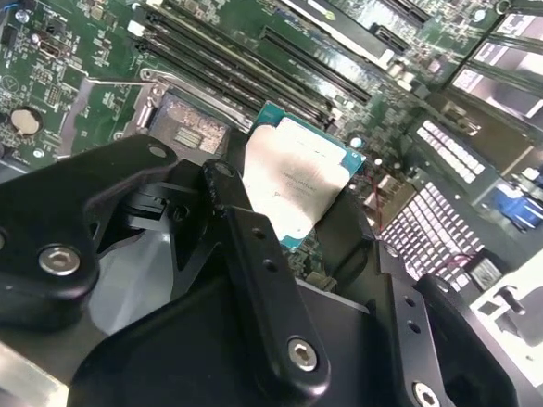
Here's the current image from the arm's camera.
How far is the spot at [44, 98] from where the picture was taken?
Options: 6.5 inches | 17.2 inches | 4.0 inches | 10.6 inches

10.6 inches

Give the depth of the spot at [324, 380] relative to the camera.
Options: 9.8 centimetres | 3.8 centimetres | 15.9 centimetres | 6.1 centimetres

6.1 centimetres

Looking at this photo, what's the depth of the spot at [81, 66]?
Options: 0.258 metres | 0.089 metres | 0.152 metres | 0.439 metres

0.258 metres

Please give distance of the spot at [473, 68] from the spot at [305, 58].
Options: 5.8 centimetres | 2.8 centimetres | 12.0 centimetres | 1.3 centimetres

12.0 centimetres

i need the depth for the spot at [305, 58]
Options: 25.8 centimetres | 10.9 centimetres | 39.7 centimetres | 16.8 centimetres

25.8 centimetres

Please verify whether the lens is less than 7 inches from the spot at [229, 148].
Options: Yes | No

Yes

